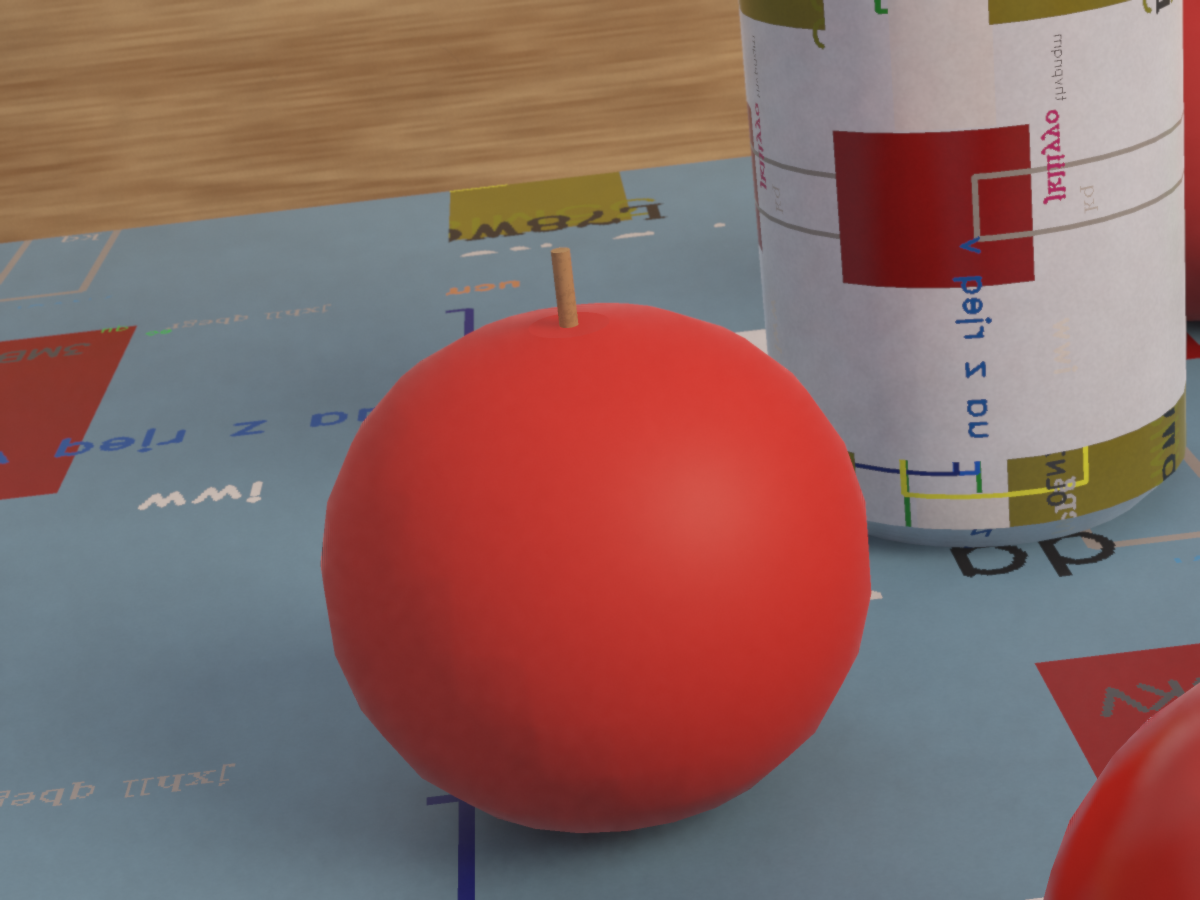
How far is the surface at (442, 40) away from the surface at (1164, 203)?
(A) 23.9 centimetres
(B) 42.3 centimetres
(B) 42.3 centimetres

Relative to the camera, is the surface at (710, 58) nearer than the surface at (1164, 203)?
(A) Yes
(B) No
(B) No

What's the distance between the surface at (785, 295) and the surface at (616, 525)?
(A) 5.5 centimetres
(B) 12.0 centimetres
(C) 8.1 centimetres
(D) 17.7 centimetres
(B) 12.0 centimetres

